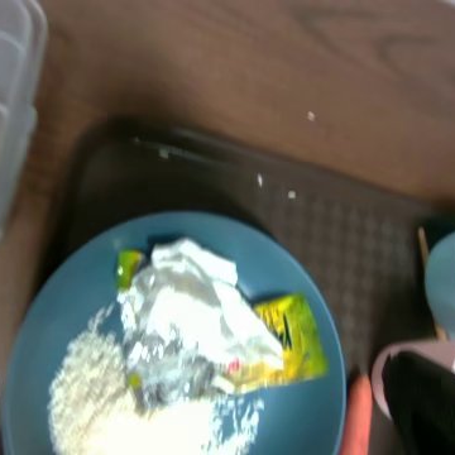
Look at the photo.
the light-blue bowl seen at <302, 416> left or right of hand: right
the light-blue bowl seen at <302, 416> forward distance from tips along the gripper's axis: 12 centimetres
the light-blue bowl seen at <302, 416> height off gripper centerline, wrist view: down by 16 centimetres
